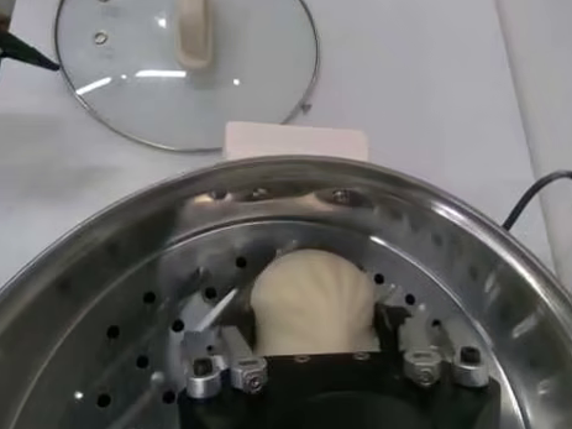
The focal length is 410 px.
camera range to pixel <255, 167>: 18.8cm
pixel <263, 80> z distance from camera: 44.4cm
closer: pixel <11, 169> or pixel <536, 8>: Pixel <11, 169>
